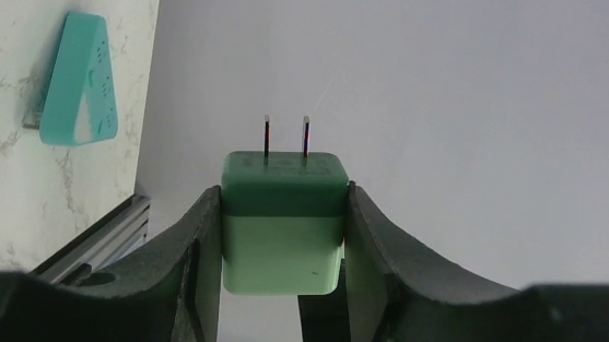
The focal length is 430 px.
Prompt: From the teal power strip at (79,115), is the green plug down or up in the frame?
Response: Down.

Prompt: versus the teal power strip, is the green plug farther or closer in camera depth?
Response: Closer.

Prompt: To be centred horizontally in the shot, must the teal power strip move to the right or to the left?
Response: Right.

